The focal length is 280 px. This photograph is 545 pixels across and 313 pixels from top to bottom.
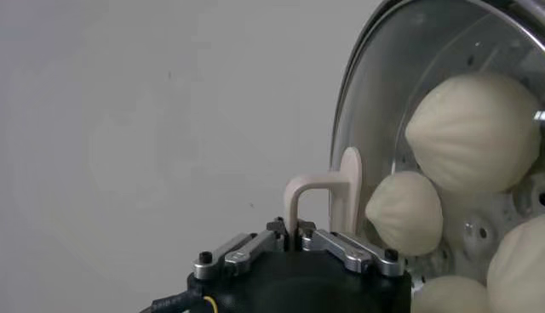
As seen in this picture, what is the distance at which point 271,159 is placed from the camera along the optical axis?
0.49 meters

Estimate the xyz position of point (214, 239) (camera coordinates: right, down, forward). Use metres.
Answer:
(-0.112, 0.147, 0.512)

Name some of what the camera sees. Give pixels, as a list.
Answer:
- clear glass cover [383, 86]

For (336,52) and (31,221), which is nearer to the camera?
(336,52)

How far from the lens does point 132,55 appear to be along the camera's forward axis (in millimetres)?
463

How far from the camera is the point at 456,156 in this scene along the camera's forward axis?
0.533 ft

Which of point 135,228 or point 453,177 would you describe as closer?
point 453,177

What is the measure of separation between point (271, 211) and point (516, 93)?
1.320 feet

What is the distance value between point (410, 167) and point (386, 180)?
30 millimetres

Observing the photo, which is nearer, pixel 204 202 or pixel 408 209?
pixel 408 209

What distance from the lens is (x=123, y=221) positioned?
50.6cm

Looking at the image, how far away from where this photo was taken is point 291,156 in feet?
1.62

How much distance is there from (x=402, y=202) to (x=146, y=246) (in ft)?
1.50

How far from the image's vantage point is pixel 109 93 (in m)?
0.47

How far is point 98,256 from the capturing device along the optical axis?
51.6 cm

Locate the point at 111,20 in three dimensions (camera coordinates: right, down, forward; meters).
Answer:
(-0.270, -0.227, 0.455)

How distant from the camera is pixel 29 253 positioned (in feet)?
1.69

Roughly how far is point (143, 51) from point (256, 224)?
0.35 metres
